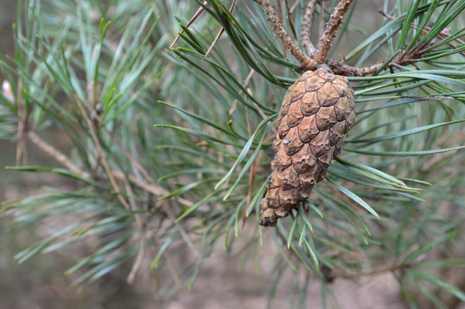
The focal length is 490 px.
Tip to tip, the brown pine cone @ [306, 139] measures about 5.2 cm.
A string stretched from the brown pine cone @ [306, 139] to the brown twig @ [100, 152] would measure 11.4 cm.
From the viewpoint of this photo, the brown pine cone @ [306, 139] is 15.1 cm away.
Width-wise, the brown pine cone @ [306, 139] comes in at 2.2 cm.
